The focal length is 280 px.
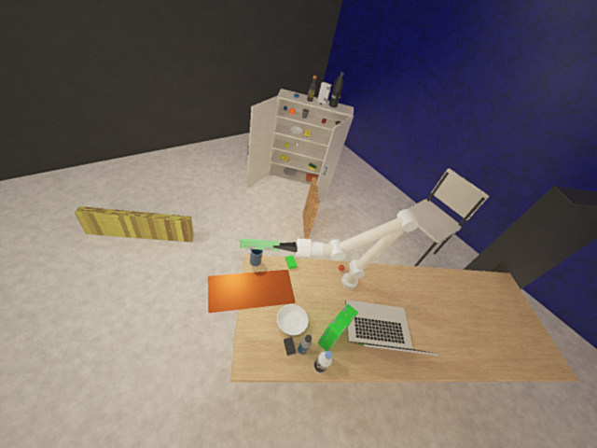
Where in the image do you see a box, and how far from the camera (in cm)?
[258, 244], 131.1 cm

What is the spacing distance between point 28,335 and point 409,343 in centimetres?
237.4

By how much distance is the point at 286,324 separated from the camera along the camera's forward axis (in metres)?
1.43

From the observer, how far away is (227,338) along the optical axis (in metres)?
2.07

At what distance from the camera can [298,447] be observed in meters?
1.72

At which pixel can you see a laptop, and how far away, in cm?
(381,328), 150.3 cm

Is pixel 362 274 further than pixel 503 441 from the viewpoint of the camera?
No

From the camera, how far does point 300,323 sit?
4.743 ft

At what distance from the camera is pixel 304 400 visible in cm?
189.7

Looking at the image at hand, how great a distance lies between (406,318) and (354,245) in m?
0.59

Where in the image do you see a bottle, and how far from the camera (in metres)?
(323, 362), 1.219 metres

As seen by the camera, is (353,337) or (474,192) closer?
(353,337)

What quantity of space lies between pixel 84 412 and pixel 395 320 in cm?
186.9

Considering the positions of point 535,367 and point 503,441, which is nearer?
point 535,367

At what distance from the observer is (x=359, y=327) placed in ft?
4.87

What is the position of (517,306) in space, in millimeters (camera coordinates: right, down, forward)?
(1381, 521, 1790)

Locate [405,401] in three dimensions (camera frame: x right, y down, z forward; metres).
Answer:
(0.756, 1.259, 2.009)

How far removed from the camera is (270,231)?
9.342 ft

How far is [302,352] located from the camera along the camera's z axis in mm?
1321

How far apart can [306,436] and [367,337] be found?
862 mm
